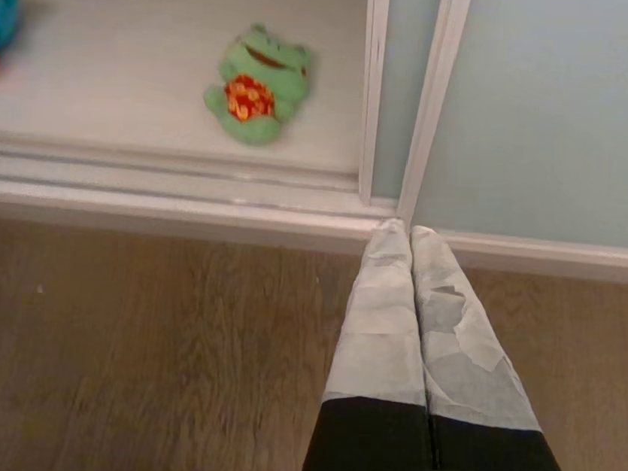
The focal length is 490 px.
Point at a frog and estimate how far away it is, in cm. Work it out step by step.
Pixel: (263, 68)
Edges: (232, 136), (285, 40)
Apparent size = √((285 − 232)² + (136 − 40)²) = 110 px
True size ≈ 16.2 cm
Depth = focal length × true size / apparent size = 490 × 16.2 / 110 = 72.2 cm
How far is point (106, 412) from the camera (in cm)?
64.6
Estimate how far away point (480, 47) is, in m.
0.392
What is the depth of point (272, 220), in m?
0.693
